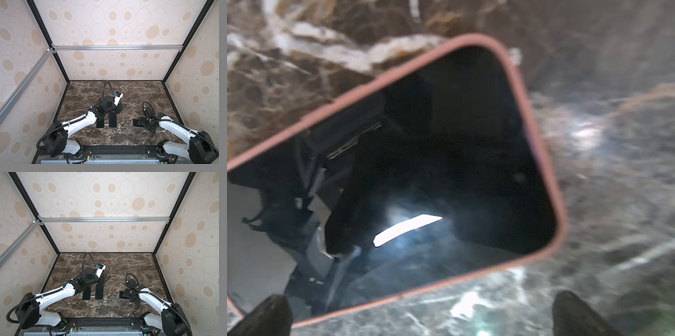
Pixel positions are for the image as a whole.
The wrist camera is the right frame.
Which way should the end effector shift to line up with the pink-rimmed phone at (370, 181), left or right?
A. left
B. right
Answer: A.
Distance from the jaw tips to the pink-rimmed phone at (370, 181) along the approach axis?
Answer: 2.5 centimetres
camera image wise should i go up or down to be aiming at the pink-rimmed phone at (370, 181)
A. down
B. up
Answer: B.
